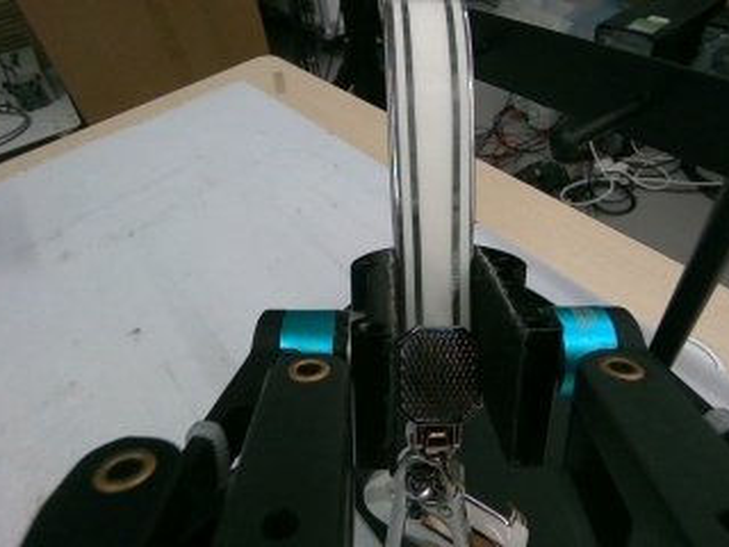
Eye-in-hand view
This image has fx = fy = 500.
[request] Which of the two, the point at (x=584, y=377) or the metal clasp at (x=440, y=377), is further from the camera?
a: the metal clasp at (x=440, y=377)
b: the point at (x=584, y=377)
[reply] a
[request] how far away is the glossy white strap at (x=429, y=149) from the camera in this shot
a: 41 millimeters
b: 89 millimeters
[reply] b
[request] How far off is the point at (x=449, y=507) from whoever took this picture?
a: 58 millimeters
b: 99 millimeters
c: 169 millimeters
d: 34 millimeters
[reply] b
